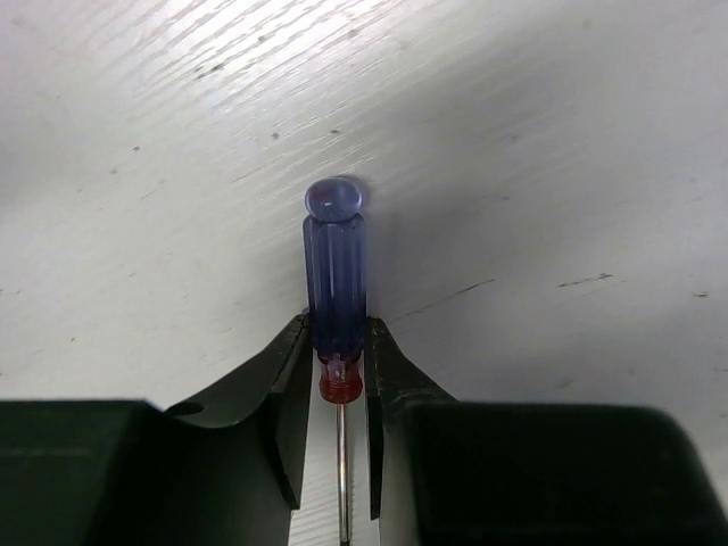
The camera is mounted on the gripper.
At what distance from the camera does the slim blue-handled screwdriver seen at (334, 273) appear? Reply in plain English. Close to 5.2 inches.
Depth reading at the point at (211, 201)? Reply in plain English. Roughly 5.3 inches from the viewpoint.
Calculate the distance from the slim blue-handled screwdriver seen at (334, 273) to the point at (658, 27). Reply in plain English. About 4.0 inches apart.
Is the point at (698, 319) out past 4.2 inches from the camera? Yes
From the camera, how far is the point at (658, 27)? Reply in plain English. 4.2 inches or so.
Can you tell how far the point at (249, 213) is from the camera? Reply in plain English. I'd estimate 5.3 inches.
